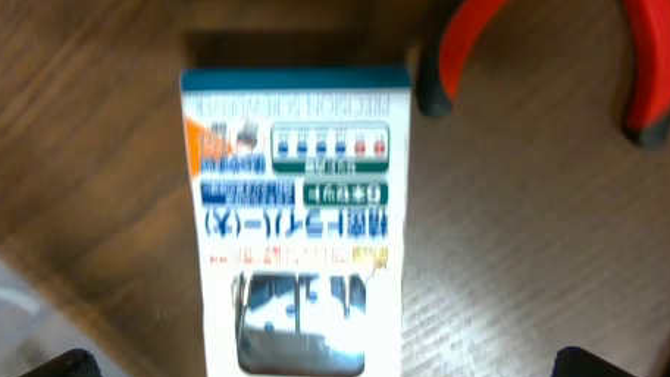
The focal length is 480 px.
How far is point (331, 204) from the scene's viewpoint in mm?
162

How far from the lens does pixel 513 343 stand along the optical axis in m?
0.194

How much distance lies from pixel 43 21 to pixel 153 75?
0.152 feet

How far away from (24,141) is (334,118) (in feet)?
0.430

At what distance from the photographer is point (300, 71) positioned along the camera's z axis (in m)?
0.155

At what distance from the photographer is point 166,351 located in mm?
209

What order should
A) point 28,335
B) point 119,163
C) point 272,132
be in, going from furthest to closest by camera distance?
point 28,335 > point 119,163 > point 272,132

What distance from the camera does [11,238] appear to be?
0.659ft

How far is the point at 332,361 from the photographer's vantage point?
0.179m

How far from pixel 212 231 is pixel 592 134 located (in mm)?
139

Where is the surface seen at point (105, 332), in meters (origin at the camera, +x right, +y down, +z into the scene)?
(-0.105, 0.066, 0.209)

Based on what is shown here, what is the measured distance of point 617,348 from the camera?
0.626 ft

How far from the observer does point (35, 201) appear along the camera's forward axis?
0.196 m

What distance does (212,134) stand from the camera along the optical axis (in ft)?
0.523

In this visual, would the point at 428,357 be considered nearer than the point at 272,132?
No

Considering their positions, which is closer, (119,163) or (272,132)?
(272,132)

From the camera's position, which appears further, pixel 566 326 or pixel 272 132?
pixel 566 326

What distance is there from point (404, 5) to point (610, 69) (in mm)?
73

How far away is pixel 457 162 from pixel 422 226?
2.8cm

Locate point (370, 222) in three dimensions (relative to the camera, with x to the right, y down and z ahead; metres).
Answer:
(0.012, 0.012, 0.163)

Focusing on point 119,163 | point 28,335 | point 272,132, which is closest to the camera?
point 272,132

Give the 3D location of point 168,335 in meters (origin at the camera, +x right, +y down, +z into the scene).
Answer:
(-0.074, 0.066, 0.206)

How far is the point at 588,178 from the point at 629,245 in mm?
32
